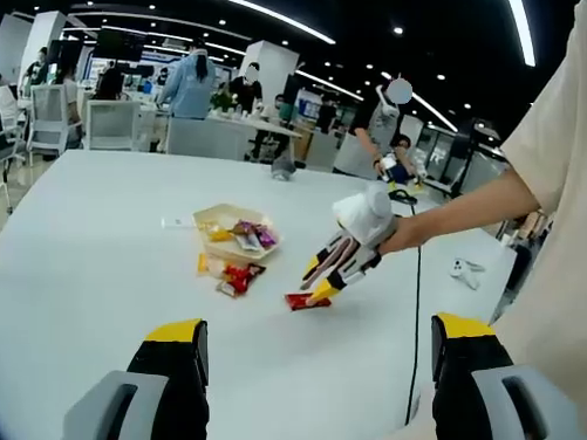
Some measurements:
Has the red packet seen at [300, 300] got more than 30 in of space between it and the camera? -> no
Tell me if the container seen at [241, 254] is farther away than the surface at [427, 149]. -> no
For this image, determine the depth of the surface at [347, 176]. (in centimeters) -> 161.5 cm
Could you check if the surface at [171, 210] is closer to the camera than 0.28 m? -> no
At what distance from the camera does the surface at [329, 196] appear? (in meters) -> 1.085 m
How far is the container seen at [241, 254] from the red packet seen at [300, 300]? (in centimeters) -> 16.0 cm
